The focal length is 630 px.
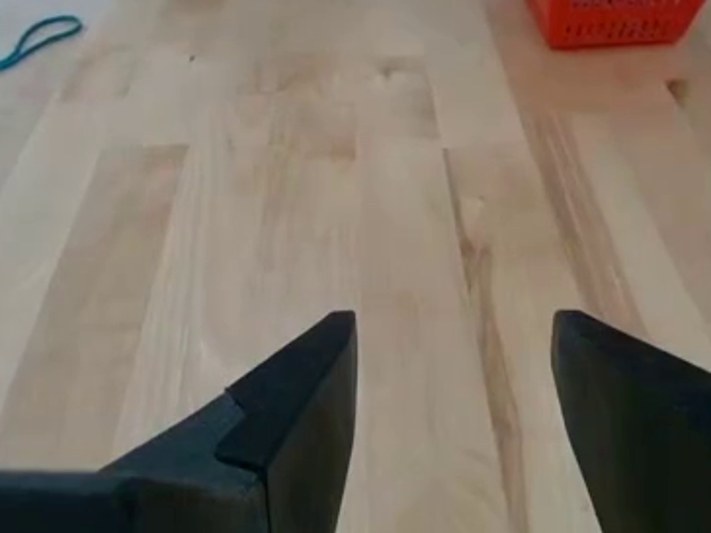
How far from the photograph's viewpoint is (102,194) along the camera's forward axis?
332 millimetres

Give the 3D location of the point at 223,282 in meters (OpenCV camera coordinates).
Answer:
(-0.058, 0.007, 0.286)

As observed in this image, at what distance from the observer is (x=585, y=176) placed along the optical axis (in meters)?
0.315

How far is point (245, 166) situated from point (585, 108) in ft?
0.637

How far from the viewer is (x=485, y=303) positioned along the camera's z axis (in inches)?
10.50

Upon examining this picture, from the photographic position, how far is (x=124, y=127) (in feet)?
1.217

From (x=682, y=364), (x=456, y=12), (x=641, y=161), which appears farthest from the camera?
(x=456, y=12)

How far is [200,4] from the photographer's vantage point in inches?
18.37

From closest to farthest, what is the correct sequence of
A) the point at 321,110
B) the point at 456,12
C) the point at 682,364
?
the point at 682,364, the point at 321,110, the point at 456,12

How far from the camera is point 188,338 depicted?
26.7cm

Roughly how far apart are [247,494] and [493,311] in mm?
220

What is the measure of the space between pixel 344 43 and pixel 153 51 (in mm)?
128

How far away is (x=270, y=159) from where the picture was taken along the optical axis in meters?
0.342

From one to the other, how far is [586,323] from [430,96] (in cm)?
29.4

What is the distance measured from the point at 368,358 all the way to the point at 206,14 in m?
0.319

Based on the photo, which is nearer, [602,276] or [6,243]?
[602,276]

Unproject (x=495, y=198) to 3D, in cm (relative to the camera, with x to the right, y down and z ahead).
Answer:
(6.9, -3.4, 30.9)

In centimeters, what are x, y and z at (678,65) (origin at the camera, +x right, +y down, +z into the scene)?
(20.1, -12.5, 37.4)

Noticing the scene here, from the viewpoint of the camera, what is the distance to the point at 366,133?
351 millimetres

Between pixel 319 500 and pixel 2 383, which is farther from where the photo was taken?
pixel 2 383

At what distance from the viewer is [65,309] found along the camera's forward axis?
28.3 centimetres

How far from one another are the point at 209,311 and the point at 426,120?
16.5cm

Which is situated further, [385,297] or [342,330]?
[385,297]
